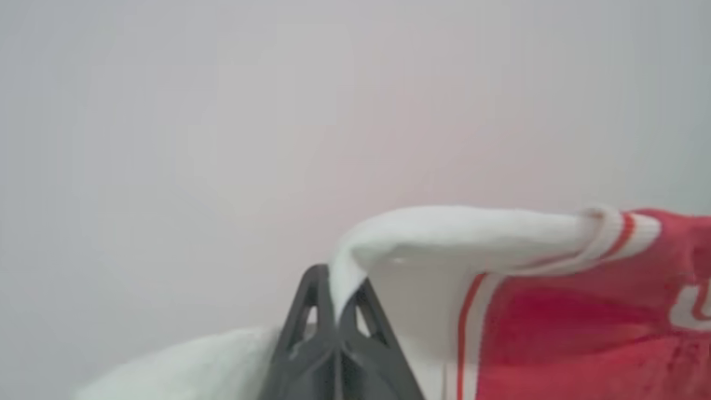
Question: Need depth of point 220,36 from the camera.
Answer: That's 0.210 m.

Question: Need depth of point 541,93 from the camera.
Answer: That's 0.303 m.

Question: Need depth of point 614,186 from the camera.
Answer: That's 0.354 m.

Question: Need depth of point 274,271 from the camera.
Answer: That's 0.244 m.

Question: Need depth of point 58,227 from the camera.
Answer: That's 0.193 m.

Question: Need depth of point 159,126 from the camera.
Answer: That's 0.204 m.

